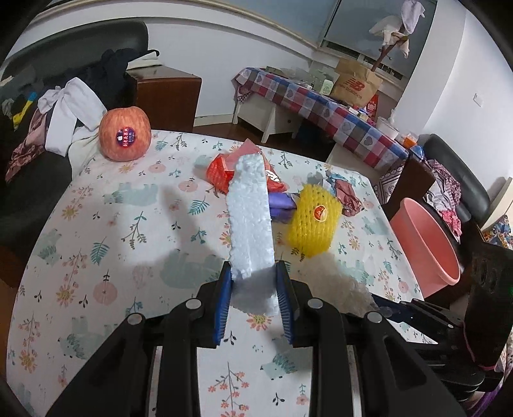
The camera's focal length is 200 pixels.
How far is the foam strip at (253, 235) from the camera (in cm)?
12.0
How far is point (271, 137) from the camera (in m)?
1.56
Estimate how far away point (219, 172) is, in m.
0.22
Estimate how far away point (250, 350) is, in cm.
12.9
